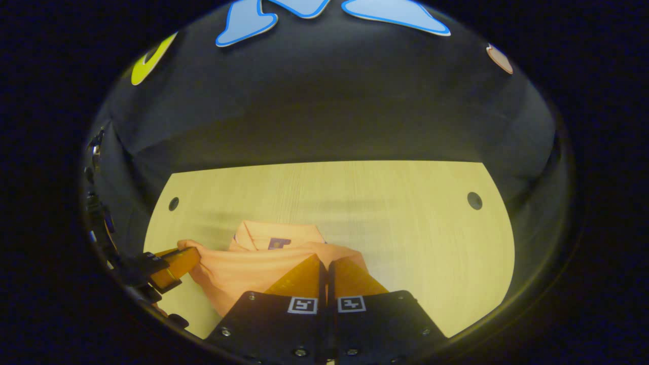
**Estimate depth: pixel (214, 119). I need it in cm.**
27.2 centimetres

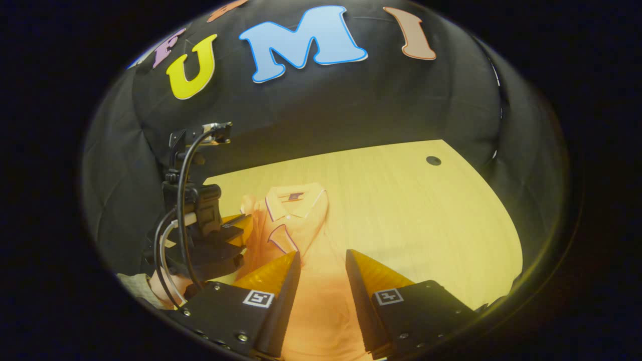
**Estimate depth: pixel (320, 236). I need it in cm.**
33.4 centimetres

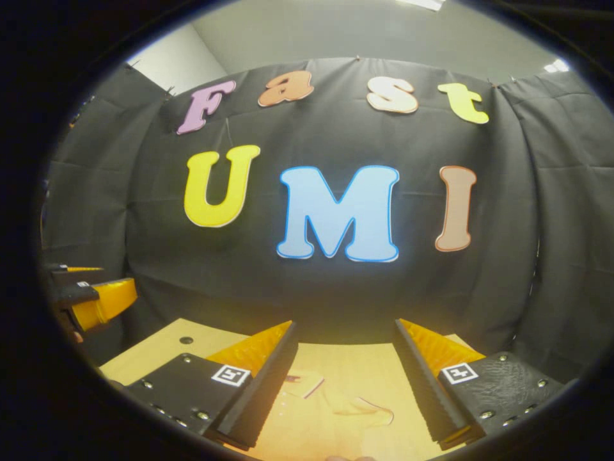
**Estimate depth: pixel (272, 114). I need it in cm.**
77.3 centimetres

